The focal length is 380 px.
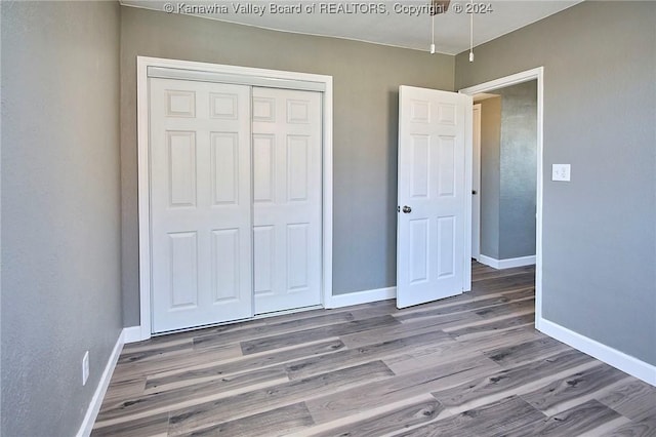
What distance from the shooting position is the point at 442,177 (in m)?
3.51

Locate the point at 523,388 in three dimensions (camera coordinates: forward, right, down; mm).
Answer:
(2166, 1127, 979)

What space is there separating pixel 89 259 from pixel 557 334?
3.10m

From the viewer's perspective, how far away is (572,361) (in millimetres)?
2480

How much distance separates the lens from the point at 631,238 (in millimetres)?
2314

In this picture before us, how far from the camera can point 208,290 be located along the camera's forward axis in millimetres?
2990

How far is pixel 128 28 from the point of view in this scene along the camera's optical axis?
262 cm

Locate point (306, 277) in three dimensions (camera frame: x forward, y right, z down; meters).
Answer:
(3.36, -0.19, 0.53)

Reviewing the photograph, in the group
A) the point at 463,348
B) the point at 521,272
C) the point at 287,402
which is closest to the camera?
the point at 287,402

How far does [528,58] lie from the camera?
2959 millimetres

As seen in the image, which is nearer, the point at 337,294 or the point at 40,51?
the point at 40,51

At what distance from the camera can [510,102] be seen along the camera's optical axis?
468 centimetres

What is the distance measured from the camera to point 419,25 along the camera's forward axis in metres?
3.00

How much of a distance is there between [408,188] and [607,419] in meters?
2.05

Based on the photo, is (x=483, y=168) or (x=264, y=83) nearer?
(x=264, y=83)

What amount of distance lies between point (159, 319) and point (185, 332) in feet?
0.71

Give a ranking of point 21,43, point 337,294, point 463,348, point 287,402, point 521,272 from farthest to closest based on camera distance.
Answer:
1. point 521,272
2. point 337,294
3. point 463,348
4. point 287,402
5. point 21,43

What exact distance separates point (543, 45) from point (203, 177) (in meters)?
2.76

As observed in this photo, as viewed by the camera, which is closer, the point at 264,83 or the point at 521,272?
the point at 264,83

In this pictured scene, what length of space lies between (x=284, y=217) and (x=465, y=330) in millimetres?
1725

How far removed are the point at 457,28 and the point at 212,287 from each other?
9.50 feet

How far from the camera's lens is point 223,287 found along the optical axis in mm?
3039

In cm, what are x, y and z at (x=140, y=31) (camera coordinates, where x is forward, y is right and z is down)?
(266, -132, -132)
